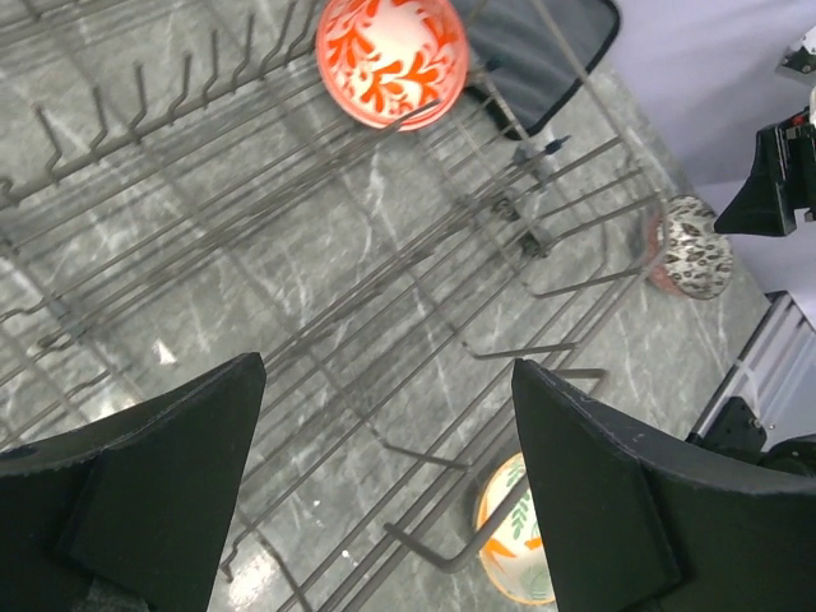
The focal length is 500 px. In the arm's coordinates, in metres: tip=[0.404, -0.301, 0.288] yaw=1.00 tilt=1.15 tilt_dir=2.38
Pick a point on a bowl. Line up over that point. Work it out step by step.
Bowl: pixel (392, 56)
Going straight down, the gripper lands at: (265, 403)
Error right in the image ≈ 0.069 m
Error up in the image ≈ 0.282 m
Image right, in the arm's axes = (cos(yaw), sin(yaw)) = (cos(1.00), sin(1.00)) = (0.540, 0.841)
Image up, in the arm's axes = (-sin(yaw), cos(yaw)) = (-0.841, 0.540)
Move = error right × image right + error up × image up = 0.069 × (0.540, 0.841) + 0.282 × (-0.841, 0.540) = (-0.200, 0.210) m
Goal = tip + move = (0.404, -0.301) + (-0.200, 0.210) = (0.204, -0.091) m
Distance to move = √((-0.200)² + 0.210²) = 0.290 m
Lined up already (within 0.02 m)? 0.290 ≥ 0.02, so no
